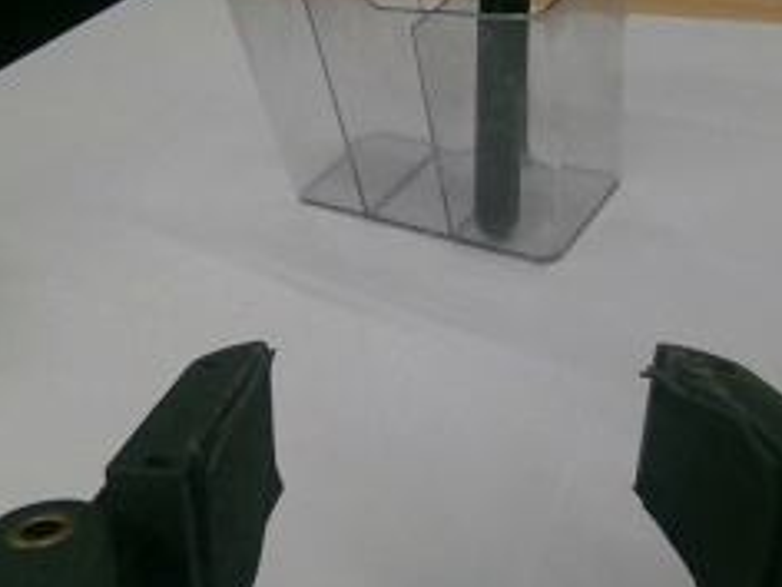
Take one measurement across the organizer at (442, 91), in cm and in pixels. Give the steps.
True span ≈ 13.0 cm
Opposite edges: (273, 122), (617, 122)
Apparent span = 617 - 273 = 344 px
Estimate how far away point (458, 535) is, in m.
0.189
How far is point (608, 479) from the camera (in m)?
0.191
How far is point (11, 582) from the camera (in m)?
0.062
